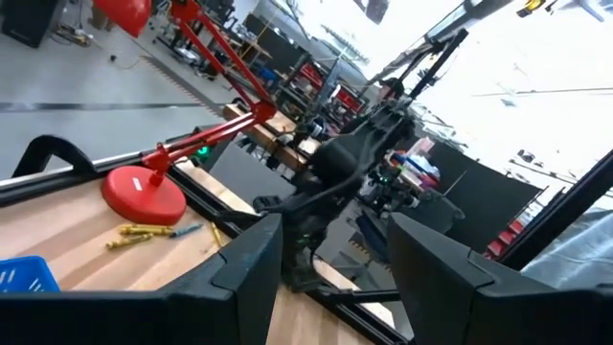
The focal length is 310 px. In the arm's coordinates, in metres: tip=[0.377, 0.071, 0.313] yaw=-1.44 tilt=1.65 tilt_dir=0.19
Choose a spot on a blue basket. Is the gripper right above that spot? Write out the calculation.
Blue basket: pixel (26, 277)
Going straight down, the gripper lands: below the image
Error right in the image ≈ -0.158 m
Error up in the image ≈ 0.171 m
Image right, in the arm's axes = (cos(yaw), sin(yaw)) = (cos(-1.44), sin(-1.44)) = (0.130, -0.991)
Image up, in the arm's axes = (-sin(yaw), cos(yaw)) = (0.991, 0.130)
Move = error right × image right + error up × image up = -0.158 × (0.130, -0.991) + 0.171 × (0.991, 0.130) = (0.149, 0.179) m
Goal = tip + move = (0.377, 0.071) + (0.149, 0.179) = (0.526, 0.250) m
Length of the move = √(0.149² + 0.179²) = 0.233 m
Lined up (within 0.02 m)? 0.233 ≥ 0.02, so no
